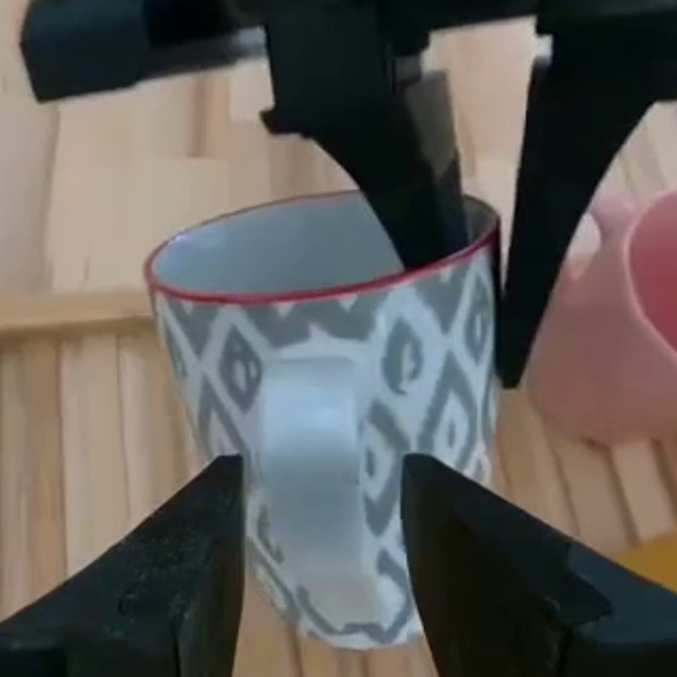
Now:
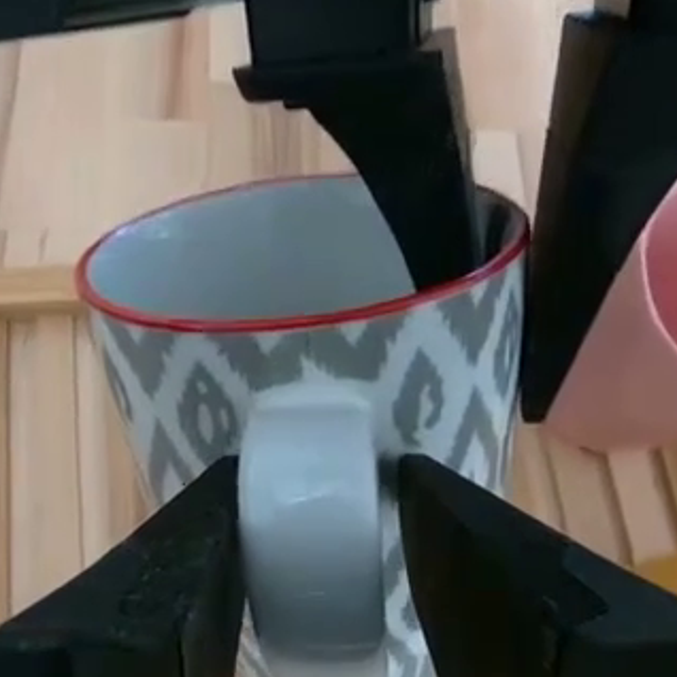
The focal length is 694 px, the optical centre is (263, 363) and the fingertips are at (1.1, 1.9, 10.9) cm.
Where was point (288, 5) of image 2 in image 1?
[300, 61]
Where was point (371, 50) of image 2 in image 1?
[363, 93]
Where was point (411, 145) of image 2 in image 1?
[397, 164]
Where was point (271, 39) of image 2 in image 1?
[288, 87]
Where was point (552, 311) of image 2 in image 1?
[520, 293]
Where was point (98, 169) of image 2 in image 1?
[133, 202]
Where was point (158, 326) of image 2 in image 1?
[206, 300]
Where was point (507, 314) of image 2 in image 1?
[476, 292]
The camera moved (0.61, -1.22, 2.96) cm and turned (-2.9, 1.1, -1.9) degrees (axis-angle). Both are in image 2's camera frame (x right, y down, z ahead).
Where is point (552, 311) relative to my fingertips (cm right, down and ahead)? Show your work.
Match in image 1: (520, 293)
Lens distortion: small
Corrected for the turn = (520, 293) rotated by (2.9, -1.1, 1.9) degrees = (509, 266)
Disparity in y = 266 − 311 = -45 px
Pixels from centre = 266 − 363 = -97 px
Depth = (focal length × move down − pixels from centre × move ahead) ÷ disparity = (694 × (-1.22) − (-97) × 2.96) ÷ (-45) = (-846.68 − (-287.12)) ÷ (-45) = -559.56 ÷ (-45) = 12.4 cm
Right of the camera = (x − centre x) × depth ÷ focal length = (552 − 263) × 12.4 ÷ 694 = 5.2 cm
Down from the camera = (y − centre y) × depth ÷ focal length = (311 − 363) × 12.4 ÷ 694 = -0.9 cm
From the fingertips = (right, down, depth) − fingertips = (5.2, -0.9, 12.4) − (1.1, 1.9, 10.9) = (4.1, -2.8, 1.5) cm
Between the fingers? no
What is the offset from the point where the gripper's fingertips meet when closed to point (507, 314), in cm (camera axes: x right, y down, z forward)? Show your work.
Match in image 1: (476, 292)
Lens distortion: small
Corrected for the turn = (476, 292) rotated by (2.9, -1.1, 1.9) degrees = (466, 264)
Disparity in y = 264 − 314 = -50 px
Pixels from centre = 264 − 363 = -99 px
Depth = (focal length × move down − pixels from centre × move ahead) ÷ disparity = (694 × (-1.22) − (-99) × 2.96) ÷ (-50) = (-846.68 − (-293.04)) ÷ (-50) = -553.64 ÷ (-50) = 11.1 cm
Right of the camera = (x − centre x) × depth ÷ focal length = (507 − 263) × 11.1 ÷ 694 = 3.9 cm
Down from the camera = (y − centre y) × depth ÷ focal length = (314 − 363) × 11.1 ÷ 694 = -0.8 cm
From the fingertips = (right, down, depth) − fingertips = (3.9, -0.8, 11.1) − (1.1, 1.9, 10.9) = (2.8, -2.7, 0.2) cm
Between the fingers? no
